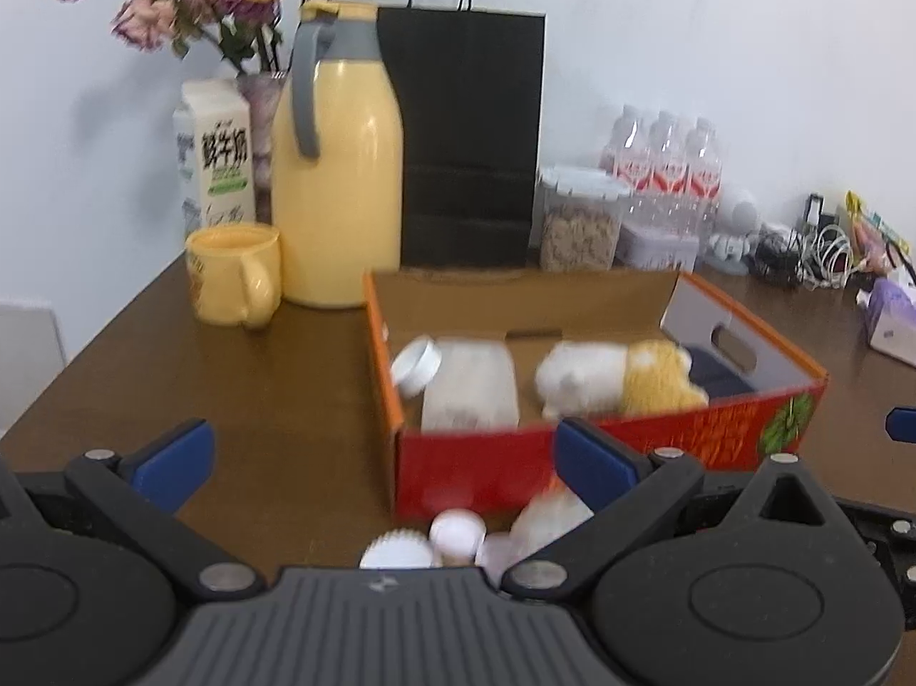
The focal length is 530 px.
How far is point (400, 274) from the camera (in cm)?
46.5
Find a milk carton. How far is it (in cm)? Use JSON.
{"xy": [212, 118], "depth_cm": 56.1}
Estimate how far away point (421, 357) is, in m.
0.36
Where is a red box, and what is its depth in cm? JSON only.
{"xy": [485, 472], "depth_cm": 27.0}
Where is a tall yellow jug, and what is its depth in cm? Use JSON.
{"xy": [338, 157], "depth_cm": 49.8}
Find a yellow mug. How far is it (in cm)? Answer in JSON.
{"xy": [232, 260], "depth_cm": 48.3}
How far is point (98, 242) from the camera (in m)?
0.82
